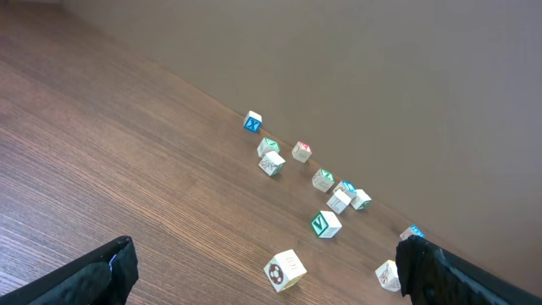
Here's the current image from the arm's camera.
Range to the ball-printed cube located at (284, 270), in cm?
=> Looks like 29.2 centimeters.
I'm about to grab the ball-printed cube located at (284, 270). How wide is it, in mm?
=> About 39 millimeters across.
